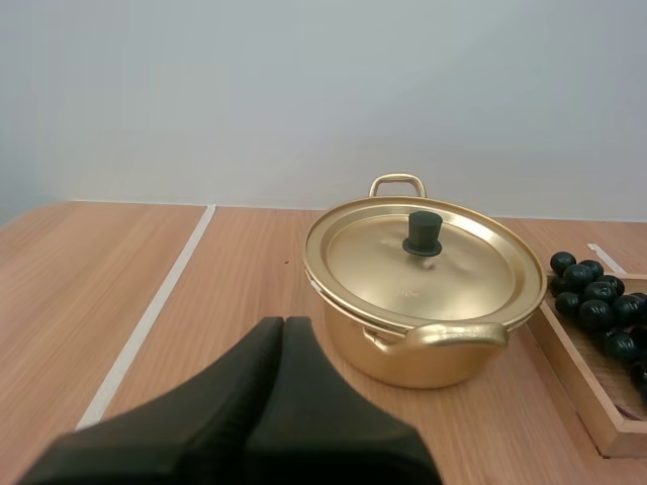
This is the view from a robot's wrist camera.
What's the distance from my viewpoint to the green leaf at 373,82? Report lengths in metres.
I can't find the green leaf in this picture.
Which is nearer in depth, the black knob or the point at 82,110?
The nearer to the camera, of the black knob and the point at 82,110, is the black knob.
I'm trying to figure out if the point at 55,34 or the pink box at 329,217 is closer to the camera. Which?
No pink box in view, so I can't say.
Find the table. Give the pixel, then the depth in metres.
102,263, 0.387 meters
